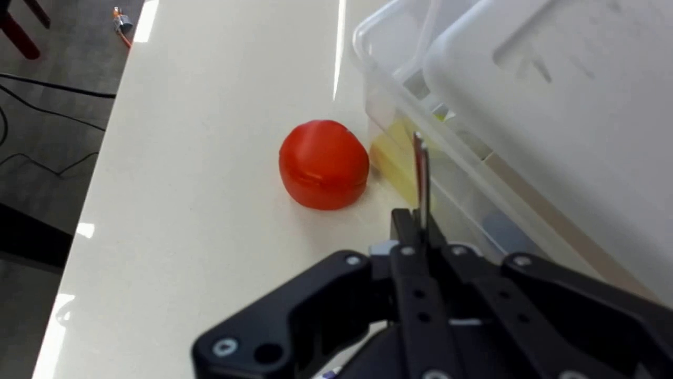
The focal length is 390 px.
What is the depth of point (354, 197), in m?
0.25
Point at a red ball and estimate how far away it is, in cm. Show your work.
Location: (323, 161)
Edges: (279, 165), (368, 165)
Span in the image = 368 − 279 = 89 px
Real span ≈ 5.6 cm
Distance = focal length × real span ÷ span in the image = 390 × 5.6 ÷ 89 = 24.5 cm
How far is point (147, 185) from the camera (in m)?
0.26
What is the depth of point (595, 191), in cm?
14.2
